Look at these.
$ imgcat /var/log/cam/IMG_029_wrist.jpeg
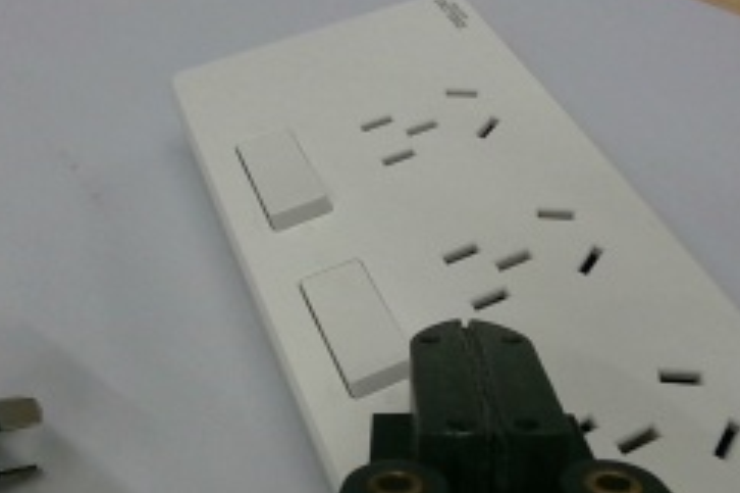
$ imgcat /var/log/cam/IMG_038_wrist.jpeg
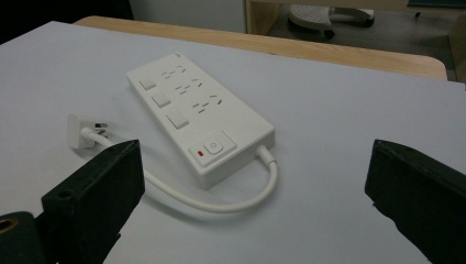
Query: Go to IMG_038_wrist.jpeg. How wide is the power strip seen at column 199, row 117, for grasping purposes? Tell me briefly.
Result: 8.5 cm or so.
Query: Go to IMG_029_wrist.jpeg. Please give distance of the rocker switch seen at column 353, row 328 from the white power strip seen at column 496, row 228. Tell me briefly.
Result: About 3.8 cm.
